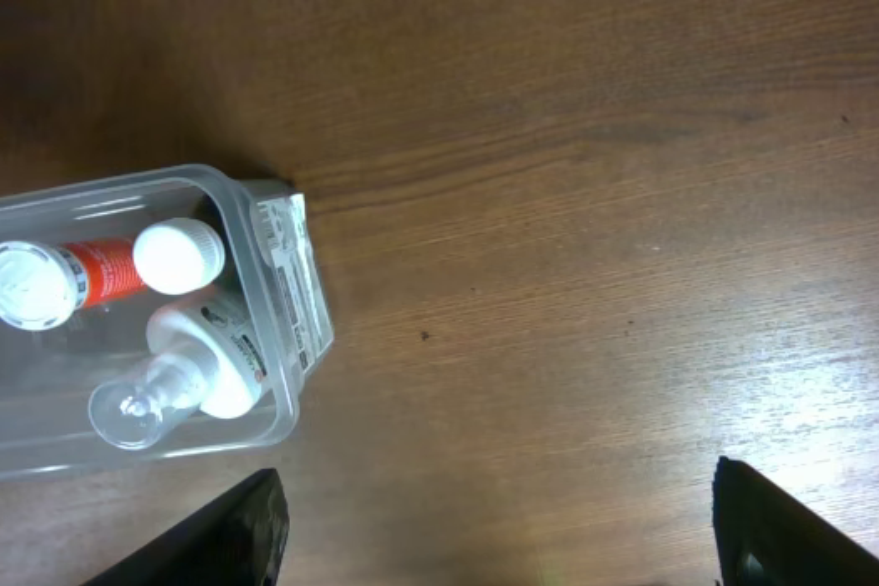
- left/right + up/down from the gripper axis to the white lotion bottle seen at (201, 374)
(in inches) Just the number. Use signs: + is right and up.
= [-4.8, -2.3]
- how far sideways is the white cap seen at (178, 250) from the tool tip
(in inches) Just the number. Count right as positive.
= -4.8
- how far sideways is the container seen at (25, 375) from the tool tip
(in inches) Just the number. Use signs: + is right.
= -12.5
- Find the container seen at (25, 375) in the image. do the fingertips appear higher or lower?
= lower
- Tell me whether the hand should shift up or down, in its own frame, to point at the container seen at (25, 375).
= down
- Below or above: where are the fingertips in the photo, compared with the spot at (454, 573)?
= above
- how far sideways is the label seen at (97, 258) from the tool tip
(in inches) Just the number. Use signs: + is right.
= -6.2
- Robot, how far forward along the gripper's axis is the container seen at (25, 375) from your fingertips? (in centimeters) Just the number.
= 24.5
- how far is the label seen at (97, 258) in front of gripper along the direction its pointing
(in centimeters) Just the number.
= 13.7
